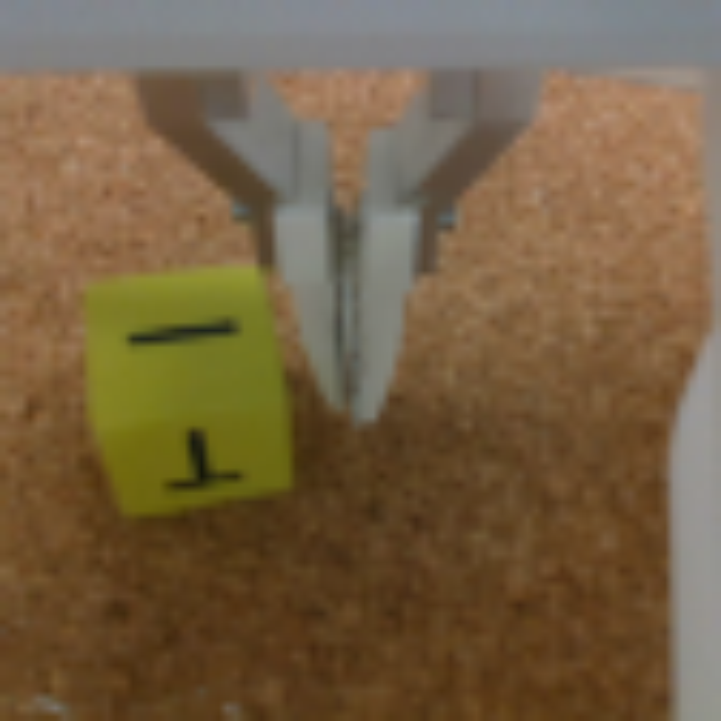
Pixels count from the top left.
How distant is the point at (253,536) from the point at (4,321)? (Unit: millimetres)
80mm
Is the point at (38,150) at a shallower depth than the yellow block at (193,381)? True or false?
False
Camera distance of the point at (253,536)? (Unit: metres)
0.175m
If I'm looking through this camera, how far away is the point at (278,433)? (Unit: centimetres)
17.3cm
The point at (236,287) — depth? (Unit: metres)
0.161m
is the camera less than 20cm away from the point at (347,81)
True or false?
False
